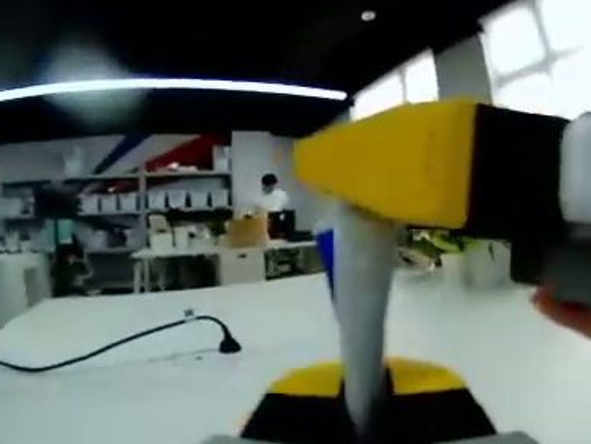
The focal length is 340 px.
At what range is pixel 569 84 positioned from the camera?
160.1 centimetres

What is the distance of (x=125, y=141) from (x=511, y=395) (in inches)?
221.16

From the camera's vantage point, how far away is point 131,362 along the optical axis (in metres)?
0.434

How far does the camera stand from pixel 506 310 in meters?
0.510

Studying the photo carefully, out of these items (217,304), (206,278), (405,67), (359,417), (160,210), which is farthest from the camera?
(160,210)

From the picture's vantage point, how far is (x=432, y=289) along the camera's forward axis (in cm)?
77.5

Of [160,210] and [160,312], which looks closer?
[160,312]

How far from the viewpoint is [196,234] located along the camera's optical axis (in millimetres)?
3150

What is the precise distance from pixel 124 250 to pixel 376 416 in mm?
5183

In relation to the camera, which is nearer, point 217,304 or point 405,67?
point 217,304

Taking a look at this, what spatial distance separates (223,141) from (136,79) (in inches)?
87.95

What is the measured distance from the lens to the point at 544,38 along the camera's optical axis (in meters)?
1.714

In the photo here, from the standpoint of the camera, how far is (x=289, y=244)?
10.362ft

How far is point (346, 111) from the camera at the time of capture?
460.0 centimetres

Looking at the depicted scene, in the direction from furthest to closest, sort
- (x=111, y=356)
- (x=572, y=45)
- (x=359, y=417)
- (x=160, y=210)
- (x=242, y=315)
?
1. (x=160, y=210)
2. (x=572, y=45)
3. (x=242, y=315)
4. (x=111, y=356)
5. (x=359, y=417)

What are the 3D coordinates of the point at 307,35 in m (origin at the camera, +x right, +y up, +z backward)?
(0.041, 1.973, -3.132)

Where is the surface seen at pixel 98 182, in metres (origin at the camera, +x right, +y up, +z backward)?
(-3.121, 0.566, -4.481)

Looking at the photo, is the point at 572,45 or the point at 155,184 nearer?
the point at 572,45

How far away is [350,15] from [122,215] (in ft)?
13.508

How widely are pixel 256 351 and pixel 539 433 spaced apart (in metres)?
0.406

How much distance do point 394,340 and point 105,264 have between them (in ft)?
16.429

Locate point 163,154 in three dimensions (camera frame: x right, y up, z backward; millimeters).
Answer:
(-2163, 1046, -4955)

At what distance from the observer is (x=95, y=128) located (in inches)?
176.70
